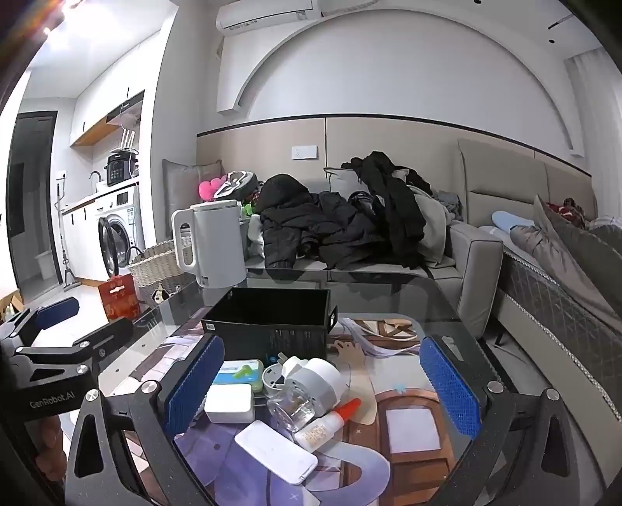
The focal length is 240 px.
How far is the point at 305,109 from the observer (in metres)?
1.373

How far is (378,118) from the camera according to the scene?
1.319 metres

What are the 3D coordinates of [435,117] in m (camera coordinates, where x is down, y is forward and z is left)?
(-1.042, 1.256, -0.781)

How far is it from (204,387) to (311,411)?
0.542 ft

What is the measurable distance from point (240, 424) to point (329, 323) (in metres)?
0.173

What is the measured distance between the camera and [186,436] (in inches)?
7.18

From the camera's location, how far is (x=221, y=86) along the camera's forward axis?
129.4 centimetres

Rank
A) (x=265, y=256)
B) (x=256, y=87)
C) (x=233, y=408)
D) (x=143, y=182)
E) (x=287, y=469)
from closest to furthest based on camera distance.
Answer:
(x=287, y=469) < (x=233, y=408) < (x=265, y=256) < (x=143, y=182) < (x=256, y=87)

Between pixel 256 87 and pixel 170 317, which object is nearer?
pixel 170 317

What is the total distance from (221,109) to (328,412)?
191.5cm

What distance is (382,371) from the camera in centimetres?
29.9

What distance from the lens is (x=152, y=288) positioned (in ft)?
3.310

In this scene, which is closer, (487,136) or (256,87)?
(487,136)

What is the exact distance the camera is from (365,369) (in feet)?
1.003

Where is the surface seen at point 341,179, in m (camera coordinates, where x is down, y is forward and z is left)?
(-0.483, 1.211, -0.105)

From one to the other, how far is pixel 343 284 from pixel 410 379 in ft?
1.179

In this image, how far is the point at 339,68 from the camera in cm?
124.6

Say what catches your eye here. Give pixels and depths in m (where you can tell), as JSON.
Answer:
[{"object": "glass bottle", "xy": [291, 410]}, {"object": "white kettle", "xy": [212, 243], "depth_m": 0.552}, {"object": "glue tube", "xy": [331, 422], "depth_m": 0.203}, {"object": "open black box", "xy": [268, 323]}, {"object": "green case", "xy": [237, 374], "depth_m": 0.270}, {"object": "flat white block", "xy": [276, 452], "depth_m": 0.177}]
